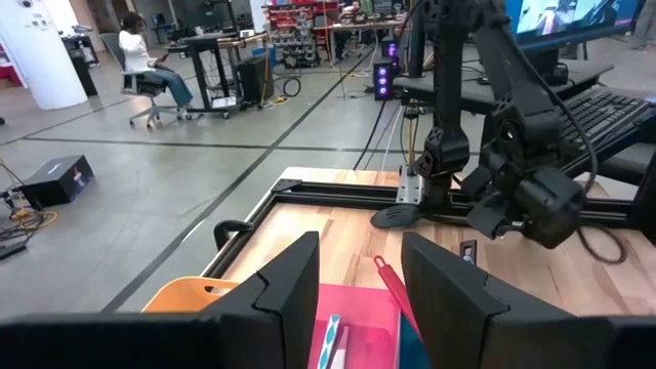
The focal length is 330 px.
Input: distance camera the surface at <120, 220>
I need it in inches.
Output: The surface at <120, 220> sits about 93.5 inches away.
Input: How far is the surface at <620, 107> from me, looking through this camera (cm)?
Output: Somewhere near 86.8 centimeters.
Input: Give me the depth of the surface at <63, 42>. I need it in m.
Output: Roughly 4.782 meters from the viewpoint.
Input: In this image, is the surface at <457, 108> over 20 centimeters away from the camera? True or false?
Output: True
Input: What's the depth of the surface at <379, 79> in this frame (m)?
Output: About 4.054 meters from the camera.
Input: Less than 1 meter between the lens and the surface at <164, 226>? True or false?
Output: False
